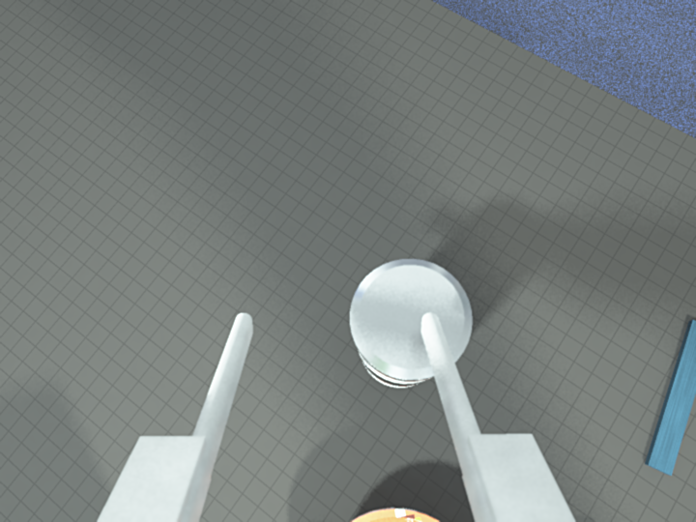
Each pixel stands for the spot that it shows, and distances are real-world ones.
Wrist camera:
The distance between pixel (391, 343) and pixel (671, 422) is 22.3 cm.
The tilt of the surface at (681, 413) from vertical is 90 degrees.
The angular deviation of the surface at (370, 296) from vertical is 90 degrees.
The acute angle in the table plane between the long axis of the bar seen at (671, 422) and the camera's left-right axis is 65 degrees.
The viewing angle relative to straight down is 16 degrees.
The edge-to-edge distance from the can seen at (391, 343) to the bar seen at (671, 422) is 14.1 cm.
